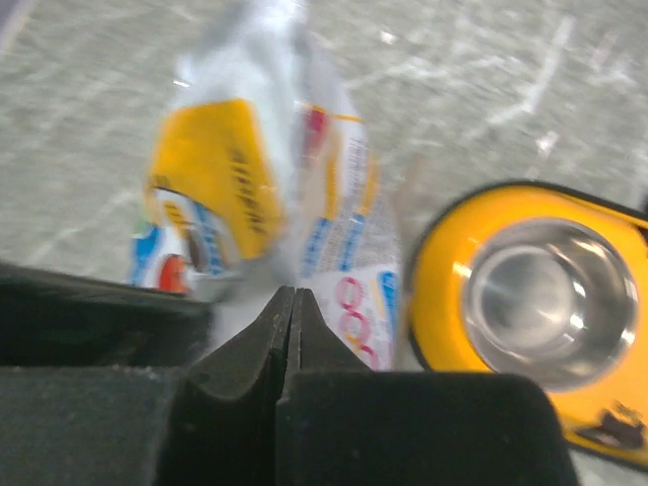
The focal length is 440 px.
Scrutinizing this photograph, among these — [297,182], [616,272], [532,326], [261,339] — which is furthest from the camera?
[532,326]

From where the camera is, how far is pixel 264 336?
97 mm

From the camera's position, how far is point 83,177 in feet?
1.350

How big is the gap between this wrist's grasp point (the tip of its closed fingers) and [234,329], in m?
0.024

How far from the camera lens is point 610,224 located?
1.195 ft

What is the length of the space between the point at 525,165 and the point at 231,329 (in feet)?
1.149

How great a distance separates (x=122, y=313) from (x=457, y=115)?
1.214ft

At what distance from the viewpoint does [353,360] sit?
0.085 metres

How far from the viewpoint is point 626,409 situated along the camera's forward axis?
35.0 centimetres

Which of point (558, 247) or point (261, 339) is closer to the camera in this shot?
point (261, 339)

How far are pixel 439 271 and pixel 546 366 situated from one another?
119 millimetres

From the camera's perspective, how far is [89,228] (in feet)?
1.341

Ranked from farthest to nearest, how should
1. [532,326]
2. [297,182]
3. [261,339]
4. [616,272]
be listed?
[532,326], [616,272], [297,182], [261,339]

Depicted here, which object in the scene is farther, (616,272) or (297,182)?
(616,272)

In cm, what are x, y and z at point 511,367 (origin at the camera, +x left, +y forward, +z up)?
(-15.4, 36.4, -10.2)

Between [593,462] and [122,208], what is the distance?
48.6 centimetres

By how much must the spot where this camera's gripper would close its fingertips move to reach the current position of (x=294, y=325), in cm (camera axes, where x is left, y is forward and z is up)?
(-0.3, -4.4, -0.2)

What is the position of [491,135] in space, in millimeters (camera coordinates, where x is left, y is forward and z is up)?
(-154, 409, 100)

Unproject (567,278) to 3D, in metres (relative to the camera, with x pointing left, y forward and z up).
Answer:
(-0.212, 0.387, -0.031)

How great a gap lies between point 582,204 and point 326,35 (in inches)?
10.90

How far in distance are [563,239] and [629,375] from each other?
0.381ft

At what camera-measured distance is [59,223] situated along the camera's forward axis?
1.343ft

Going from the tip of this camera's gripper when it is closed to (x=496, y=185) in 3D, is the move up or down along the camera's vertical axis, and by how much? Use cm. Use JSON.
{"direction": "up", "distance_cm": 7.0}

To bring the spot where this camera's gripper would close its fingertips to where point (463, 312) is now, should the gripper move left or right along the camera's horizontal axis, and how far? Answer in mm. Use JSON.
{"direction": "right", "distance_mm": 123}

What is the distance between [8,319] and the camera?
0.091 meters

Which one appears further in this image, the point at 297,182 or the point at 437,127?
the point at 437,127

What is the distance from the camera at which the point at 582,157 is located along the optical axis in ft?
1.334
